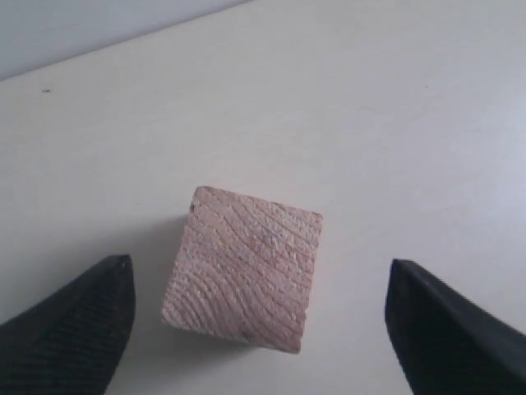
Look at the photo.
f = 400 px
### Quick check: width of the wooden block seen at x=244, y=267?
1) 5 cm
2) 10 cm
1

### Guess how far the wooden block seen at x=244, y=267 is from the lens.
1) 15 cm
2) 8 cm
1

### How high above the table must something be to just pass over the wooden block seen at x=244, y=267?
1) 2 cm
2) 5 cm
2

